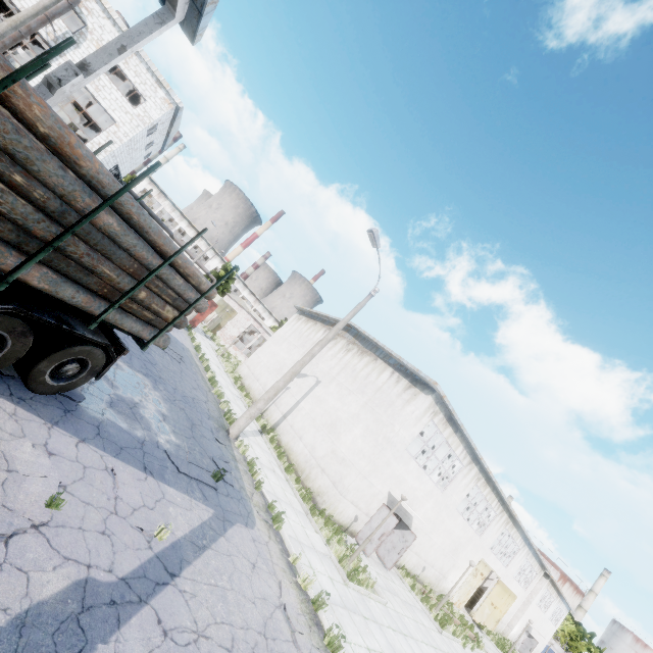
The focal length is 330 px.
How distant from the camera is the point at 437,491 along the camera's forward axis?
1894 centimetres

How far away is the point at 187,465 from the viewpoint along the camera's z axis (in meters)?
8.31

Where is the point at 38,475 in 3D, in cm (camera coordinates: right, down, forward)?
(-405, 210, 459)

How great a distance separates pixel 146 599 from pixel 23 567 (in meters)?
1.64

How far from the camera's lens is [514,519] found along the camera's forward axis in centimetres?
2566

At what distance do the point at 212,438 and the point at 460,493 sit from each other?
54.1 feet

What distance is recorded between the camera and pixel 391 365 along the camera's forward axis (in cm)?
1884

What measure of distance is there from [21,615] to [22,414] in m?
3.16

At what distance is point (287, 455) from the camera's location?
18.4 m

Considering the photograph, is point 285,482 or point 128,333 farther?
point 285,482

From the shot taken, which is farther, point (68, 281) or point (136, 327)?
point (136, 327)

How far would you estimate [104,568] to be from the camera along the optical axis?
14.2 ft

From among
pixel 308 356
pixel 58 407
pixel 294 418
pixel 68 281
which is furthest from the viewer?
pixel 294 418

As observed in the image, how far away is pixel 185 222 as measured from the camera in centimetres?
6200

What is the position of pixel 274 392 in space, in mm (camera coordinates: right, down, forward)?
(-2160, 2759, 13688)

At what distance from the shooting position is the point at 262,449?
1588cm

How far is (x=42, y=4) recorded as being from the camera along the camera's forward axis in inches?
523

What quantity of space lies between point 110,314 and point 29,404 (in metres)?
2.04

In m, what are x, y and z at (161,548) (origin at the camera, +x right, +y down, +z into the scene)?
(-2.74, 3.69, 5.43)

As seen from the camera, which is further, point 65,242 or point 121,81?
point 121,81

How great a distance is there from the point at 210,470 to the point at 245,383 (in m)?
17.2

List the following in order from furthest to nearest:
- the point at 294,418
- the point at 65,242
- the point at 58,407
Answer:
1. the point at 294,418
2. the point at 58,407
3. the point at 65,242

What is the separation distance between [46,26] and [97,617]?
29.7 m
